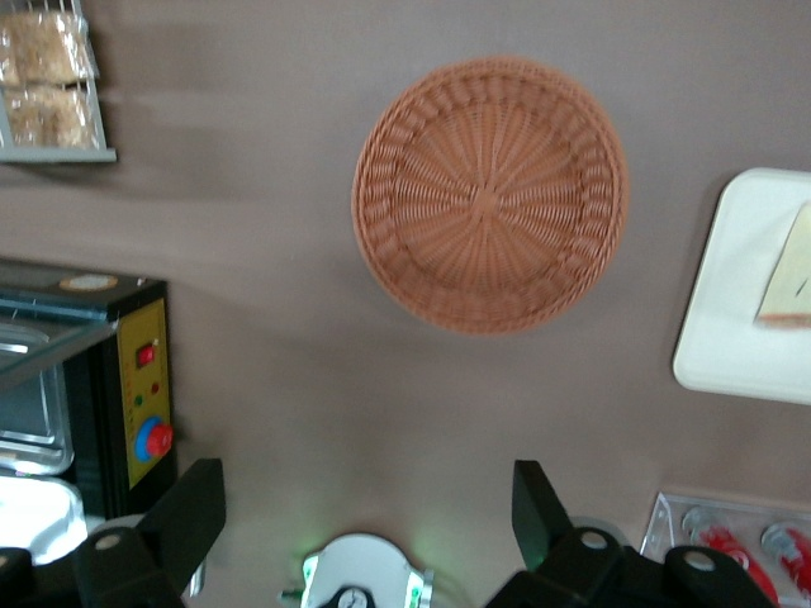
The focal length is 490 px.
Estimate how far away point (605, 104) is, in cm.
53.6
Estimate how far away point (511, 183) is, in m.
0.555
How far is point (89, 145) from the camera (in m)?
0.575
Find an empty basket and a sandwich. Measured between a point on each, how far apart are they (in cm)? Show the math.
Empty basket: pixel (491, 193), depth ≈ 56.1 cm
Sandwich: pixel (788, 280), depth ≈ 57.0 cm
Gap in the image plane ≈ 36.3 cm
Depth gap = 57.0 − 56.1 = 0.9 cm
Straight-line distance = √(gap in the image plane² + depth gap²) = √(36.3² + 0.9²) = 36.3 cm
